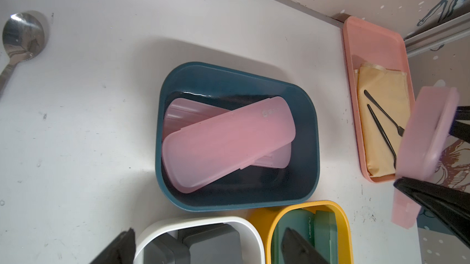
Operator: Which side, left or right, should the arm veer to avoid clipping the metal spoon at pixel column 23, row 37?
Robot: right
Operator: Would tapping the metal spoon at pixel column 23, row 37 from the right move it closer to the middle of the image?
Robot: no
